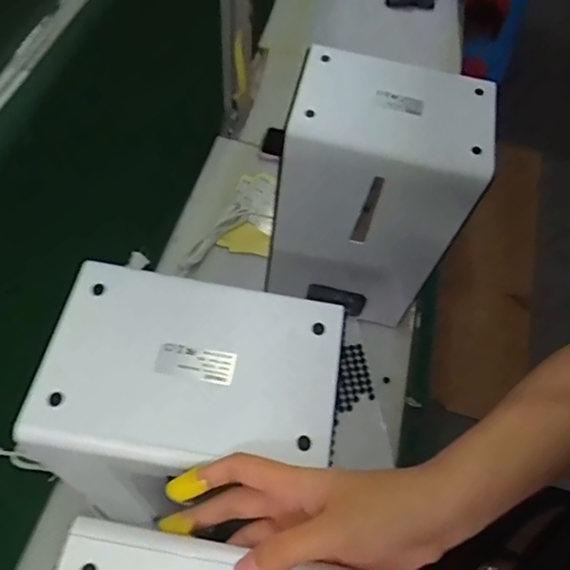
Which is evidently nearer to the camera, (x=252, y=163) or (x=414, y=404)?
(x=414, y=404)

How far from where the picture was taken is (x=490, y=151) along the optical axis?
1.681 ft

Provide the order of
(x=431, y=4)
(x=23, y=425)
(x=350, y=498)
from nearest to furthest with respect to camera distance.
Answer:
1. (x=350, y=498)
2. (x=23, y=425)
3. (x=431, y=4)

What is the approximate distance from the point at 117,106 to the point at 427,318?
698 mm

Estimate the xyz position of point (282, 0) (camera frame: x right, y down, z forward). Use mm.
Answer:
(-6, -625, 1156)

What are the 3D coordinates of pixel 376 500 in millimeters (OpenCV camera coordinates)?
(49, 116, 283)

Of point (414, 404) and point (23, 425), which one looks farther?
point (414, 404)

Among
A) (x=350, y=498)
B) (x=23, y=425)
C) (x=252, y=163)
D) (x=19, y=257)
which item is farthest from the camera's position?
(x=19, y=257)

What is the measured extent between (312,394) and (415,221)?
8.96 inches

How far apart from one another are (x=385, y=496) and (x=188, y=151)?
0.875 m

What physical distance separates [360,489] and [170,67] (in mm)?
880

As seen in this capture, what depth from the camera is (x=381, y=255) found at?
2.082 feet

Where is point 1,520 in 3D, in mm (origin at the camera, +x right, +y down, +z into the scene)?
(-466, 388, 867)

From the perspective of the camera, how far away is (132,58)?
96.6cm

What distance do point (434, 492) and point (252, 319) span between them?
0.195m

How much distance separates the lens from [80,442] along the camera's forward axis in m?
0.336

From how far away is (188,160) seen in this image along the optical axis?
3.427 feet

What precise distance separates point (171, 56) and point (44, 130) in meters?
0.286

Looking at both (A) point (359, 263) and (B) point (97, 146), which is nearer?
(A) point (359, 263)

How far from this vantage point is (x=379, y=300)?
0.730 m

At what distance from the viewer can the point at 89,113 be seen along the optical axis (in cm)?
100.8

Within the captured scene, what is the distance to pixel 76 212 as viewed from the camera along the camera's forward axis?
1.067 metres

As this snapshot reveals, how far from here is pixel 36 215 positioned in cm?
103.7
